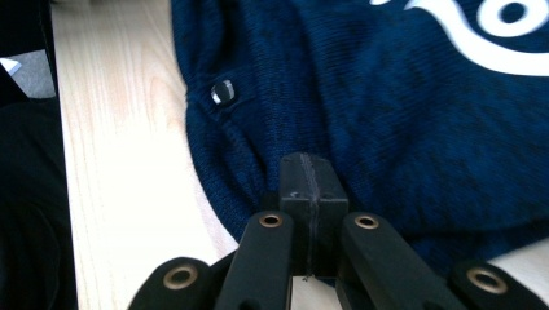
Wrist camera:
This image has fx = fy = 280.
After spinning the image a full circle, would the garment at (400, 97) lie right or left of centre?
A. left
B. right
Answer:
B
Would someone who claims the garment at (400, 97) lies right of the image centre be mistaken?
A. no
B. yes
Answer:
A
